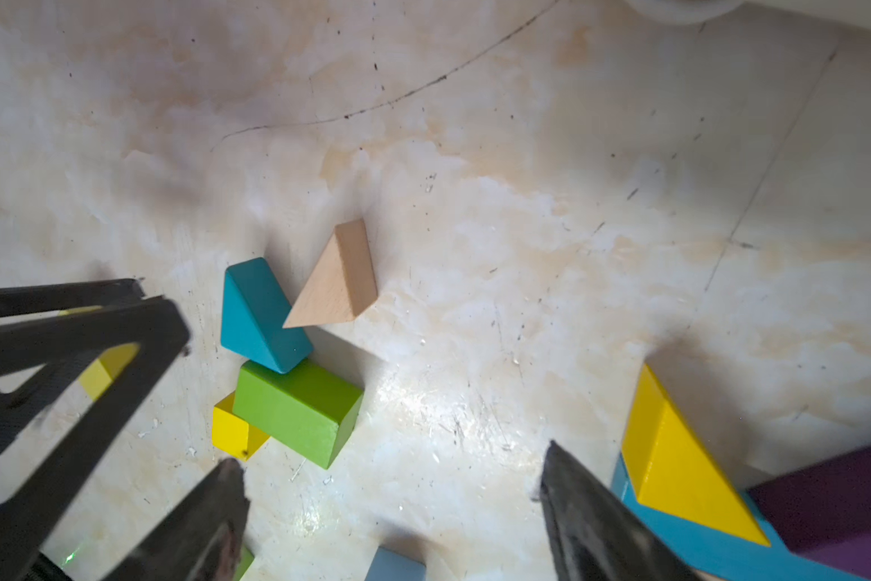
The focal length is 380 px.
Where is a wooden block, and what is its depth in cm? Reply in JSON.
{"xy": [337, 295], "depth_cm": 17.0}
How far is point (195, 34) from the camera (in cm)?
20.5
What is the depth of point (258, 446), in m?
0.222
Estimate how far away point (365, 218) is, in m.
0.190
